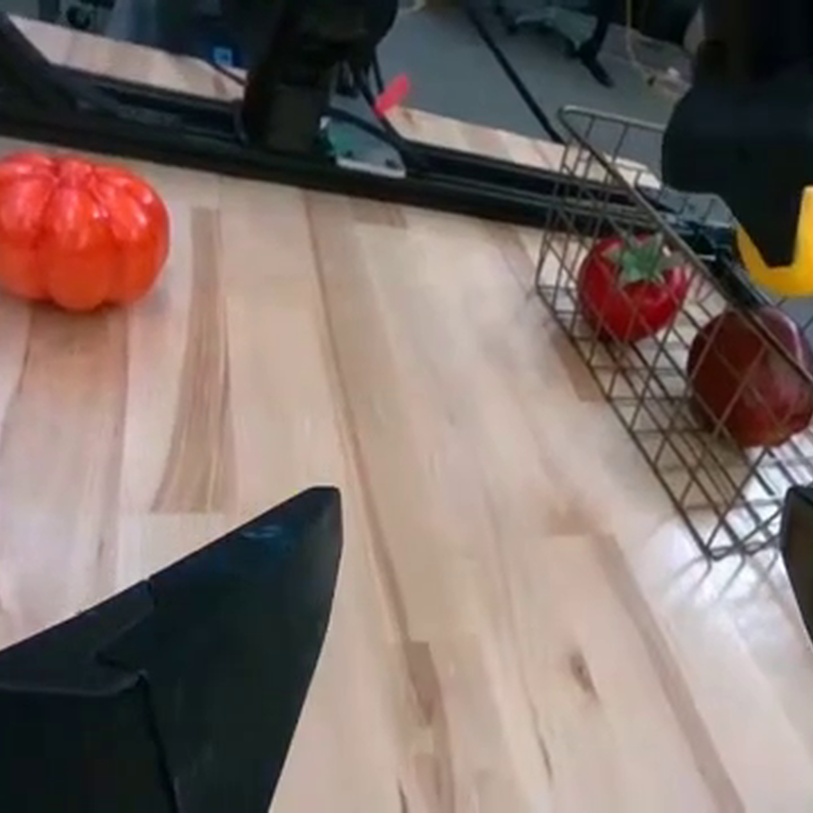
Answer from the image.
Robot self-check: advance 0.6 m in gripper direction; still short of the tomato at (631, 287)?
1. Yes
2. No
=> 2
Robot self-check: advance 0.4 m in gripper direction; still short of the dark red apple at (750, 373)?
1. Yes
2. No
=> 2
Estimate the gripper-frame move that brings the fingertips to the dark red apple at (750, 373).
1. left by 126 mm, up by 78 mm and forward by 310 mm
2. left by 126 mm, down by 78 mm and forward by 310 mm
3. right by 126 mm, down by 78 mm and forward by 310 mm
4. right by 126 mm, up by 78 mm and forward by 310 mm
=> 3
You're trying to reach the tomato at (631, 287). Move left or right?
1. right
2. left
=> 1
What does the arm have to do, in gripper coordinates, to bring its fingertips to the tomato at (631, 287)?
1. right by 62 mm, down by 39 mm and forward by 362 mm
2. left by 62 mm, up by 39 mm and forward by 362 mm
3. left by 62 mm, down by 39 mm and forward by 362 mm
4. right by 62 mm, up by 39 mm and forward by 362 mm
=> 1
